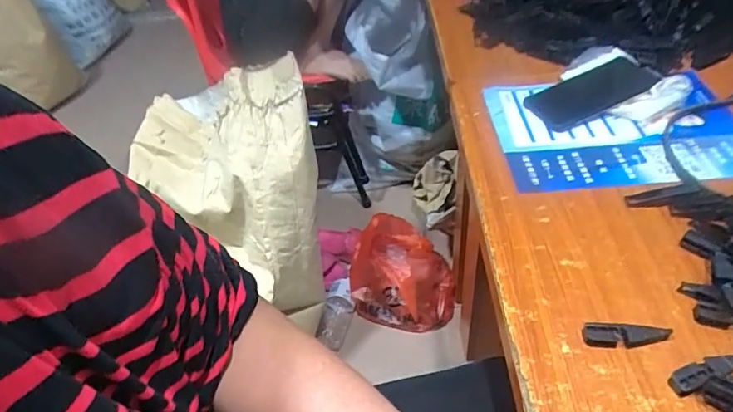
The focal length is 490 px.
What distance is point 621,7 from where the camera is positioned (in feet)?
2.523

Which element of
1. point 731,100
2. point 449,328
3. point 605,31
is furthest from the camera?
point 449,328

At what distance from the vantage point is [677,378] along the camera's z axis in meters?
0.368

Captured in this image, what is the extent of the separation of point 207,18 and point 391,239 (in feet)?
2.232

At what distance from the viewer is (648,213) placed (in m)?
0.496

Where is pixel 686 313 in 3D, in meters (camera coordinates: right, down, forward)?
(0.273, 0.092, 0.416)

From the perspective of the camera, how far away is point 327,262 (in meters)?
1.230

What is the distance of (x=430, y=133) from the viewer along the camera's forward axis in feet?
3.784

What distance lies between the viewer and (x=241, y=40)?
1.168 m

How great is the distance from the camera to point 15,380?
176mm

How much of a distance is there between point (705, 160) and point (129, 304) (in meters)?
0.605

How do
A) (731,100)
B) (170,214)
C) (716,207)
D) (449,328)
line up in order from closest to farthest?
(170,214)
(716,207)
(731,100)
(449,328)

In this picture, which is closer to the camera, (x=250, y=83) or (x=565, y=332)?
(x=565, y=332)

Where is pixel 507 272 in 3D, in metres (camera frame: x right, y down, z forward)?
(0.132, 0.062, 0.458)

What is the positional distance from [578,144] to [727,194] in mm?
157

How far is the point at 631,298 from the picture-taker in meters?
0.428

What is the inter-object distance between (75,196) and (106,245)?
0.085ft

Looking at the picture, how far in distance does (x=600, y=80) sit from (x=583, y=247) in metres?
0.346

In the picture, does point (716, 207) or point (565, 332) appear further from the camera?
point (716, 207)

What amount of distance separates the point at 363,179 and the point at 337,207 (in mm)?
139

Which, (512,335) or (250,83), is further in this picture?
(250,83)

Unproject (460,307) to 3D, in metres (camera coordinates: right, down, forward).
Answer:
(0.220, 0.238, 1.138)

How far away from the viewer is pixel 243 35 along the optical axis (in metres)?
1.147
